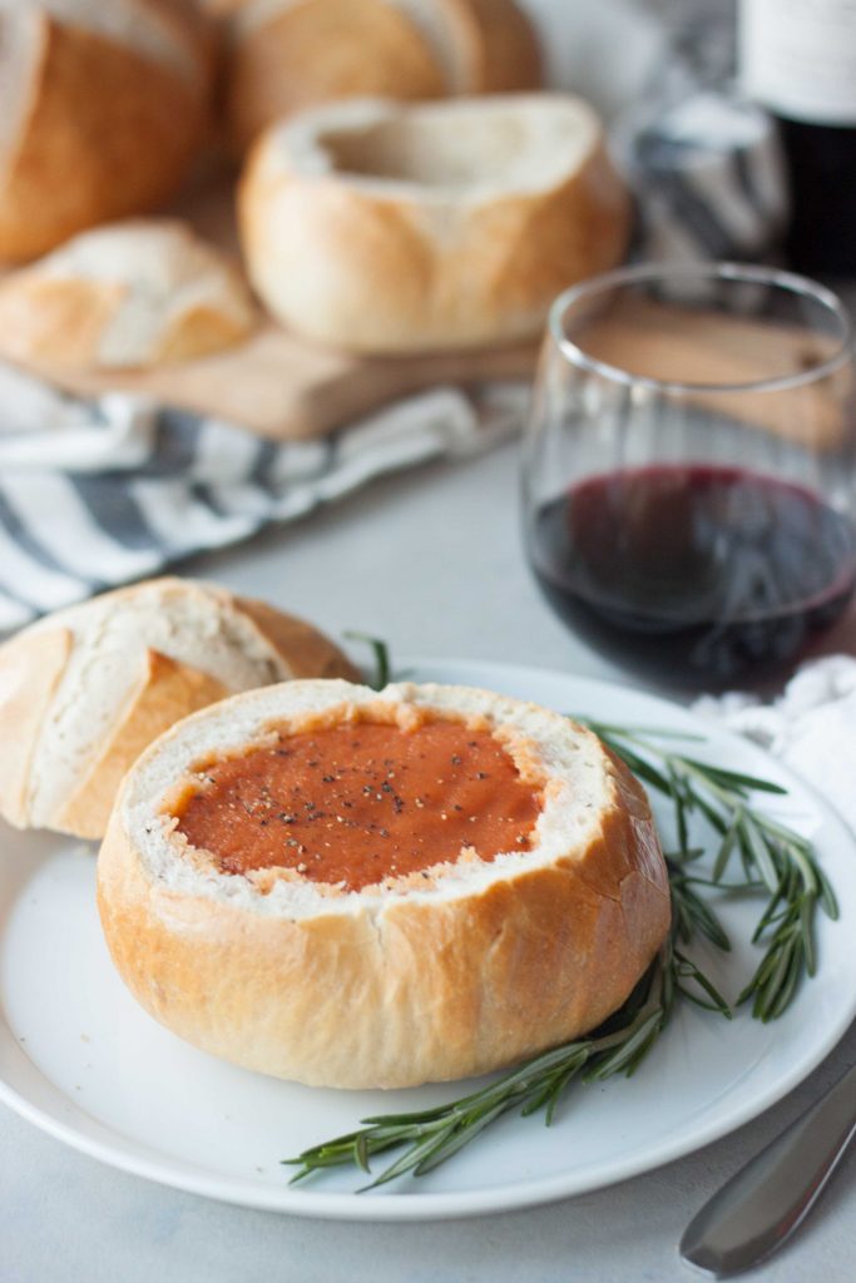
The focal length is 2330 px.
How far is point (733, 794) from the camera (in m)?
0.625
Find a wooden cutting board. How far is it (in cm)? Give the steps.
Location: (297, 380)
Edge pixels: (43, 376), (532, 372)
Size in pixels = sqrt((532 - 43)**2 + (376 - 372)**2) = 489 px
Real size ~ 18.3 cm
Depth = focal length * real size / size in pixels = 2330 * 18.3 / 489 = 87.2 cm
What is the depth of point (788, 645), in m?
0.694
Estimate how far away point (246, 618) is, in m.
0.651
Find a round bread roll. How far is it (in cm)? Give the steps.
Location: (379, 882)
Edge pixels: (98, 882), (663, 882)
Size in pixels = 663 - 98 = 565 px
Real size ~ 13.0 cm
Depth = focal length * real size / size in pixels = 2330 * 13.0 / 565 = 53.6 cm
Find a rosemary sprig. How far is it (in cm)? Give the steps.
Location: (661, 980)
Edge pixels: (365, 1188), (785, 792)
Size in pixels = sqrt((785 - 365)**2 + (1188 - 792)**2) = 577 px
Real size ~ 13.9 cm
Depth = focal length * real size / size in pixels = 2330 * 13.9 / 577 = 56.1 cm
